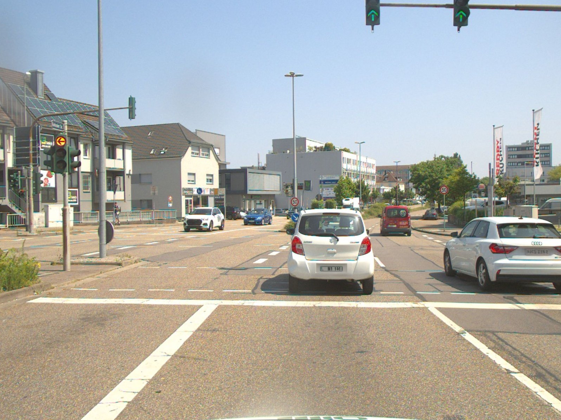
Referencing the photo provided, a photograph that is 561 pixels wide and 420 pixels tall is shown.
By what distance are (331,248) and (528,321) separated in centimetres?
342

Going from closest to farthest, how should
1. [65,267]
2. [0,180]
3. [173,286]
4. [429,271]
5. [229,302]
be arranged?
1. [229,302]
2. [173,286]
3. [65,267]
4. [429,271]
5. [0,180]

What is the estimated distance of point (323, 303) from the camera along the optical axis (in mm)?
9506

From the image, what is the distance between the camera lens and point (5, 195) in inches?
1798

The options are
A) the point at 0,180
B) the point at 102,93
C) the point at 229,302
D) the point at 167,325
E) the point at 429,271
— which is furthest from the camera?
the point at 0,180

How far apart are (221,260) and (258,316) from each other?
926 centimetres

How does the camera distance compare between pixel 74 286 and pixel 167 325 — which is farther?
pixel 74 286

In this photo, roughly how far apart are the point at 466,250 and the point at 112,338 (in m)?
8.15

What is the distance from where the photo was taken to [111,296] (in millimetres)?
10102

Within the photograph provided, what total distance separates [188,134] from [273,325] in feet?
230

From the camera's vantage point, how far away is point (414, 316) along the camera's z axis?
321 inches

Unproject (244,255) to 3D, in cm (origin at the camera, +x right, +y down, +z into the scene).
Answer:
(-121, 146, 1915)

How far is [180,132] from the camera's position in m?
75.9

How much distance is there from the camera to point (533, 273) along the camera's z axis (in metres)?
10.1

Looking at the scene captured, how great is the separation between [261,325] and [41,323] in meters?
2.97

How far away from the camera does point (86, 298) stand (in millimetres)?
9919

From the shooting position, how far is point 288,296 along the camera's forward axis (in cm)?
1008

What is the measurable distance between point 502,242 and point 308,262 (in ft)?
12.1

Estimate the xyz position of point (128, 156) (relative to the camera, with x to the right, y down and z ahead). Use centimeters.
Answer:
(-1656, -554, 6220)

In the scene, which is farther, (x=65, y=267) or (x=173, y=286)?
(x=65, y=267)

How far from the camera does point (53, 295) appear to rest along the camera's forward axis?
10337 mm

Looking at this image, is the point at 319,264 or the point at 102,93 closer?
the point at 319,264

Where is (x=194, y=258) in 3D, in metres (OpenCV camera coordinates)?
(-2.67, 1.44, 17.57)
